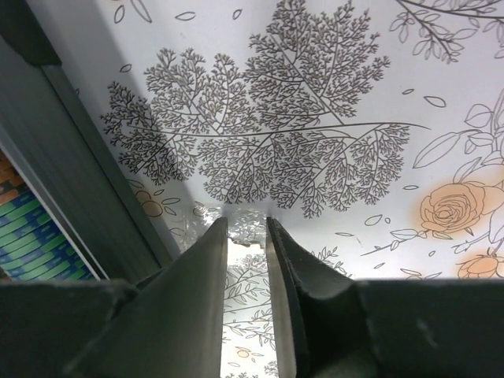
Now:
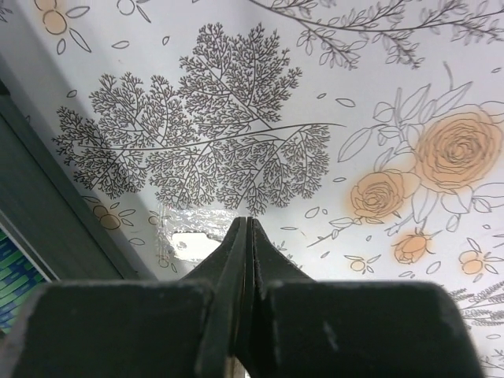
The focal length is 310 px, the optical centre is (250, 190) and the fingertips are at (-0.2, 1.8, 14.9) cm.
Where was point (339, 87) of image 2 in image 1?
[431, 83]
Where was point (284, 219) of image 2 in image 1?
[340, 224]
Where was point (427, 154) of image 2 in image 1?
out of view
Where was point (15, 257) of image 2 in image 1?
[59, 241]
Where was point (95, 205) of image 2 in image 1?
[138, 189]
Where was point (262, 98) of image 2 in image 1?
[338, 88]
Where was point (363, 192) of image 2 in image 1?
[435, 204]
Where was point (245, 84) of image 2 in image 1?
[321, 72]
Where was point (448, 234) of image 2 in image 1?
out of view
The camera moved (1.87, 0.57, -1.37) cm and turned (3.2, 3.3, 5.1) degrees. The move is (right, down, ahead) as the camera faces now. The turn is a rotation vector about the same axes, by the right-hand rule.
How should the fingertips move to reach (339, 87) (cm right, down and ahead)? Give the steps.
In image 1: (431, 83)
Lens distortion: small
Without the rotation = (431, 83) rotated by (-3.2, -3.3, -5.1) degrees = (396, 91)
Parallax in x = 396 − 339 = 57 px
Pixels from centre = 396 − 250 = 146 px
Depth = (focal length × move right − pixels from centre × move ahead) / parallax = (310 × 1.87 − 146 × (-1.37)) / 57 = (579.7 − (-200.02)) / 57 = 779.72 / 57 = 13.7 cm
Right of the camera = (x − centre x) × depth / focal length = (339 − 250) × 13.7 / 310 = 3.9 cm
Down from the camera = (y − centre y) × depth / focal length = (87 − 190) × 13.7 / 310 = -4.6 cm
From the fingertips = (right, down, depth) − fingertips = (3.9, -4.6, 13.7) − (-0.2, 1.8, 14.9) = (4.1, -6.4, -1.2) cm
Would the fingertips close on that exact spot? no
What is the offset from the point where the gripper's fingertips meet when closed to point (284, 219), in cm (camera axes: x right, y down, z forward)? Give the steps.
In image 1: (340, 224)
Lens distortion: small
Without the rotation = (340, 224) rotated by (-3.2, -3.3, -5.1) degrees = (325, 234)
Parallax in x = 325 − 284 = 41 px
Pixels from centre = 325 − 250 = 75 px
Depth = (focal length × move right − pixels from centre × move ahead) / parallax = (310 × 1.87 − 75 × (-1.37)) / 41 = (579.7 − (-102.75)) / 41 = 682.45 / 41 = 16.6 cm
Right of the camera = (x − centre x) × depth / focal length = (284 − 250) × 16.6 / 310 = 1.8 cm
Down from the camera = (y − centre y) × depth / focal length = (219 − 190) × 16.6 / 310 = 1.6 cm
From the fingertips = (right, down, depth) − fingertips = (1.8, 1.6, 16.6) − (-0.2, 1.8, 14.9) = (2.0, -0.2, 1.7) cm
Would the fingertips close on that exact spot? maybe
